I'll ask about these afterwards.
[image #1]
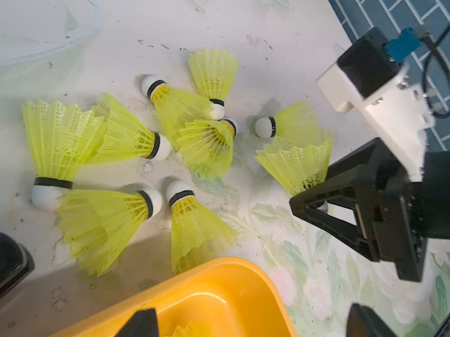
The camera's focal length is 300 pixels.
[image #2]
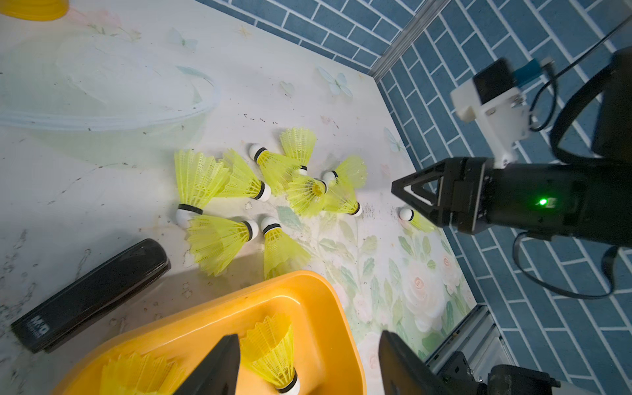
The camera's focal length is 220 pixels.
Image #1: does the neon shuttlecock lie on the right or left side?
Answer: left
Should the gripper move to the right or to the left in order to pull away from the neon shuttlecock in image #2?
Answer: right
